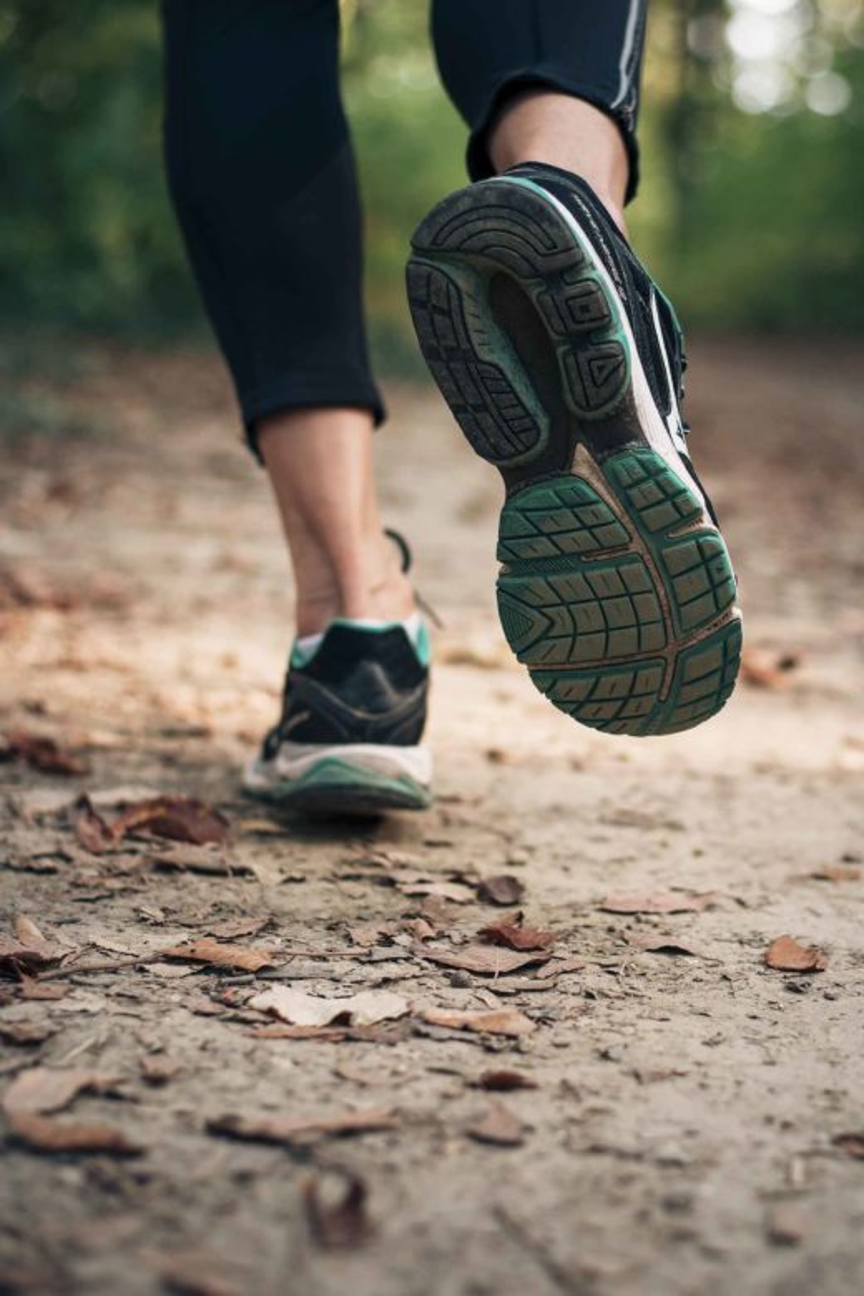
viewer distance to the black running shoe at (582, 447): 1020 mm
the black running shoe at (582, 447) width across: 84 mm
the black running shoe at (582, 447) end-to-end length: 260 mm
